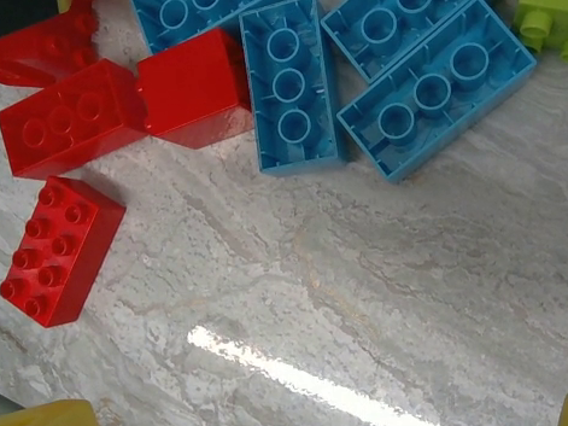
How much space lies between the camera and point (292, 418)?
0.658 feet

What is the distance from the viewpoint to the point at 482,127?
0.179 metres

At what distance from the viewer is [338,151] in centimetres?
17.5

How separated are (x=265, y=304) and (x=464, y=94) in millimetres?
118

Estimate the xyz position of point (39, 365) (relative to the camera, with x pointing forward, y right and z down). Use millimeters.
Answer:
(248, -126, 78)

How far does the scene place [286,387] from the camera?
202 mm

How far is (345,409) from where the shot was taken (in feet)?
0.632

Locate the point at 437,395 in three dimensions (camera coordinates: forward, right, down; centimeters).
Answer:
(18.0, 6.1, 7.3)

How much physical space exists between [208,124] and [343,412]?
0.131 m

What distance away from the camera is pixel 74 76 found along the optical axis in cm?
21.8

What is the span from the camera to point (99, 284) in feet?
0.777

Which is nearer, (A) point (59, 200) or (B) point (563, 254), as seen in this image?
(B) point (563, 254)

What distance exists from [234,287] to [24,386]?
0.132 m

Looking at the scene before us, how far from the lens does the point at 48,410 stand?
0.280 feet

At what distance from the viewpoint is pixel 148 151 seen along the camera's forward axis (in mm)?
230

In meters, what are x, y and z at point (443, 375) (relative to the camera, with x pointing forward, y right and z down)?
(0.180, 0.064, 0.065)

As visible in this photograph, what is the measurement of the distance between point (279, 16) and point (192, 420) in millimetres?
180

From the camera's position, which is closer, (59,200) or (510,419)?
(510,419)

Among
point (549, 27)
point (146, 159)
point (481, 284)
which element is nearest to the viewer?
point (549, 27)

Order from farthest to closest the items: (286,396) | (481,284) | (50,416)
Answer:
(286,396) → (481,284) → (50,416)

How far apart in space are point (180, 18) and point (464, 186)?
137 mm

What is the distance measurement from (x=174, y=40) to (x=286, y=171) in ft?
0.247
